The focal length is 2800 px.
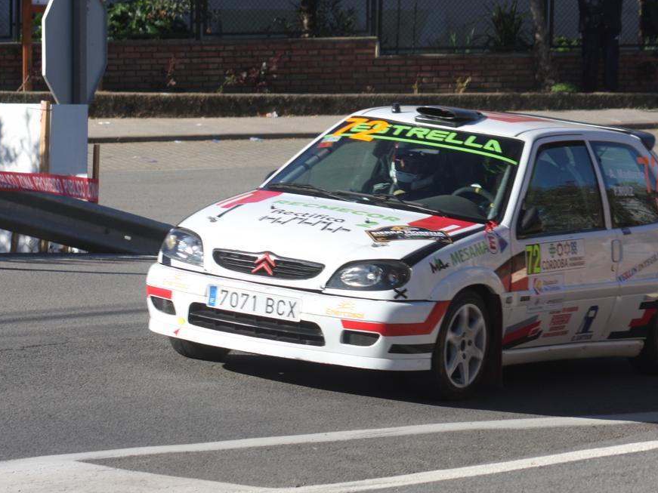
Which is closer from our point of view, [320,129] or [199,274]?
[199,274]

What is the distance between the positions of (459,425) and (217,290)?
152 centimetres

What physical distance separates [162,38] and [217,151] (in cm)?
834

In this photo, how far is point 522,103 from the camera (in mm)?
49809

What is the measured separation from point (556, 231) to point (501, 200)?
0.49 meters

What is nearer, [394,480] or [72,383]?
[394,480]

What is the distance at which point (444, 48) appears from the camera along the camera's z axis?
52.7 meters

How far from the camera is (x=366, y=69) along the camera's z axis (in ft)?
166

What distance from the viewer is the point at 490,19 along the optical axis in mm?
53867

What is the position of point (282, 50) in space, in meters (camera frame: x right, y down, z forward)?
(-0.82, -3.48, 49.80)

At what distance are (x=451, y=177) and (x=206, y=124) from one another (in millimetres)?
29749

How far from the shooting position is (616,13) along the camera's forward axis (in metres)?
49.6

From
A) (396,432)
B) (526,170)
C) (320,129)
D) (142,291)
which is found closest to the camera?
(396,432)

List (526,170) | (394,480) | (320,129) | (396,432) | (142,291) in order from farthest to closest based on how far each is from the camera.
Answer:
(320,129), (142,291), (526,170), (396,432), (394,480)

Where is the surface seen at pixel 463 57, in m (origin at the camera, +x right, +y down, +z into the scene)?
(2.48, -3.50, 51.62)

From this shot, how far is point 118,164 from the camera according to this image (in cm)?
3743

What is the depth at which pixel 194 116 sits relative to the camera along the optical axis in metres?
47.1

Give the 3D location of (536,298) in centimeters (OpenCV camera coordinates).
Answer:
(112, 28, 1508)

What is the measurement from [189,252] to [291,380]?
37.6 inches

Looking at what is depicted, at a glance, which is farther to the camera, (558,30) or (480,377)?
(558,30)

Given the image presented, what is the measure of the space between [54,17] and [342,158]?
7868 millimetres

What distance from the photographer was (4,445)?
11962 mm

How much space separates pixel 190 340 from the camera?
14.7m
